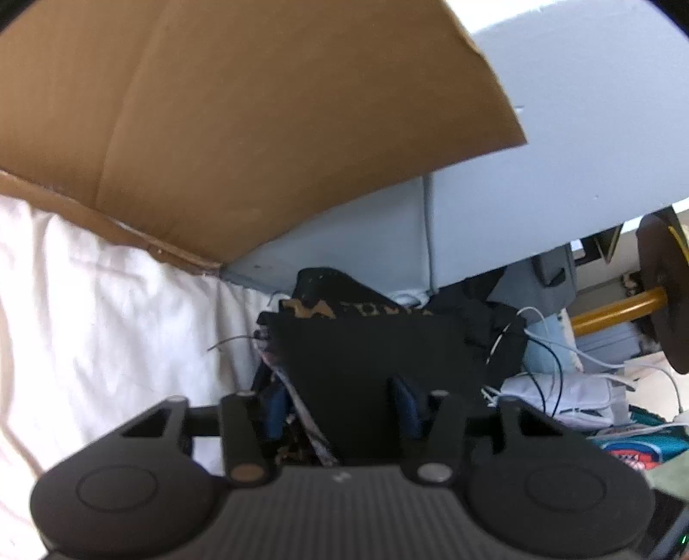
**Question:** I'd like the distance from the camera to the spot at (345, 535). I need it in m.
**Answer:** 0.042 m

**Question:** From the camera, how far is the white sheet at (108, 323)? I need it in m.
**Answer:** 0.125 m

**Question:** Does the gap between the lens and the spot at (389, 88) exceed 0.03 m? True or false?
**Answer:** true

